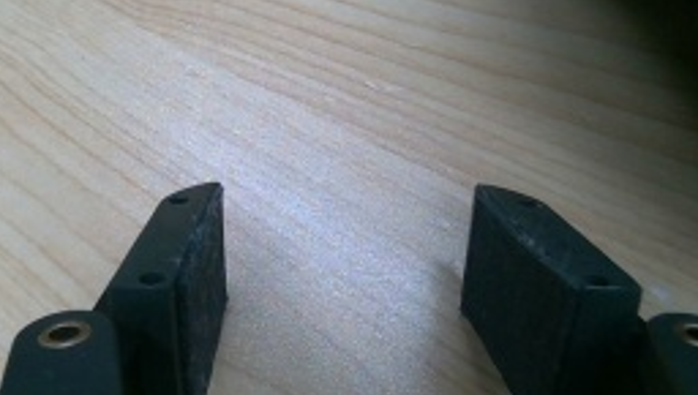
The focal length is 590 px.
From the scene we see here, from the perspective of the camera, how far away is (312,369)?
10.5cm

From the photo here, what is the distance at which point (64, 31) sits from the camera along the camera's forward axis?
14.0 centimetres

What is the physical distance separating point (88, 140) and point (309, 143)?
1.90 inches

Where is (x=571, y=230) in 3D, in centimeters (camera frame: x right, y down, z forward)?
(3.0, 0.5, 8.4)

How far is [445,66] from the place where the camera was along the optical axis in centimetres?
14.4

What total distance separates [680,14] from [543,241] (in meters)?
0.110

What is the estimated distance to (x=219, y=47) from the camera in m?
0.141

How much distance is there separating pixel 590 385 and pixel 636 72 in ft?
0.323

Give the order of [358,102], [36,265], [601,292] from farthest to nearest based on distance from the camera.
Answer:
[358,102] > [36,265] > [601,292]

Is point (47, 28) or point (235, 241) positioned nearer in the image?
point (235, 241)

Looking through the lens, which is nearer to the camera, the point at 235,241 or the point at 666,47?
the point at 235,241

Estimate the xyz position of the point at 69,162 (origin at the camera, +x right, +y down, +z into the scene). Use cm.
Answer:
(-6.0, -0.8, 12.2)

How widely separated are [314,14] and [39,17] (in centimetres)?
6.9

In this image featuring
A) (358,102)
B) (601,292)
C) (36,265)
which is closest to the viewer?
(601,292)

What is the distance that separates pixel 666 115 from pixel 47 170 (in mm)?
138

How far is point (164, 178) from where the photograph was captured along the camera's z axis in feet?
0.400

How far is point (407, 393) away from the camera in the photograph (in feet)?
0.342

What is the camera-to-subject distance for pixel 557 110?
14.0 cm

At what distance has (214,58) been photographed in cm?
13.9

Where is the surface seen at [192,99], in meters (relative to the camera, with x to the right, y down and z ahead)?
(-0.036, -0.022, 0.133)

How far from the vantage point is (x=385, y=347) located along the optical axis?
10.8cm

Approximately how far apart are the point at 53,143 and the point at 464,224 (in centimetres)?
8.9
